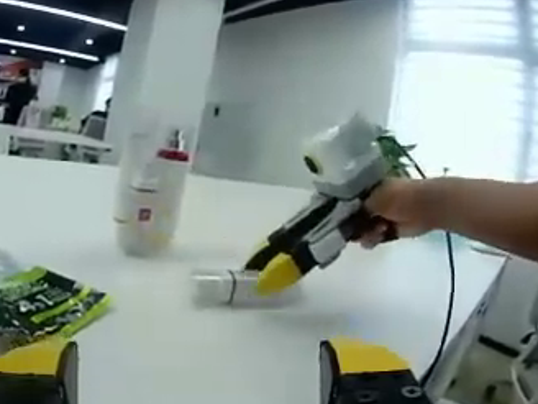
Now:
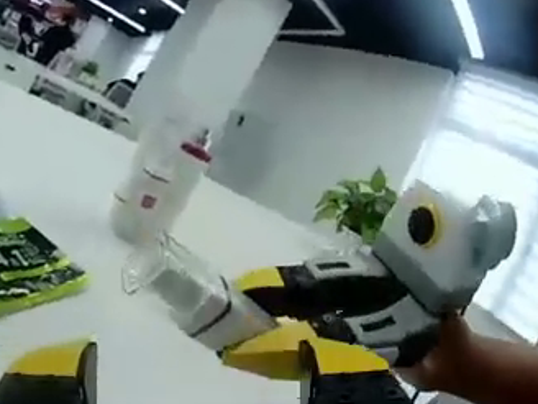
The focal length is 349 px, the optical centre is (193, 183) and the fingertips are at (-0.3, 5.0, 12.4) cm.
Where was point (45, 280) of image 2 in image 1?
[73, 311]
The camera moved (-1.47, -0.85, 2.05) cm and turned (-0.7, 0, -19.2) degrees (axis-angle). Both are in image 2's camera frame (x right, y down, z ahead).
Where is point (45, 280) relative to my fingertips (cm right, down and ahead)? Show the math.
In image 1: (73, 311)
Lens distortion: large, but it mostly cancels out here
With the camera's turn undone = (73, 311) rotated by (0.7, 0, 19.2) degrees = (39, 260)
Disparity in y = 260 − 280 = -20 px
Pixels from centre = 260 − 183 = 77 px
Depth = (focal length × move down − pixels from centre × move ahead) / disparity = (349 × (-0.85) − 77 × 2.05) / (-20) = (-296.65 − 157.85) / (-20) = -454.5 / (-20) = 22.7 cm
Right of the camera ≈ -10.7 cm
Down from the camera ≈ 6.9 cm
From the fingertips = (right, down, depth) − fingertips = (-10.7, 6.9, 22.7) − (-0.3, 5.0, 12.4) = (-10.4, 1.9, 10.3) cm
Between the fingers? no
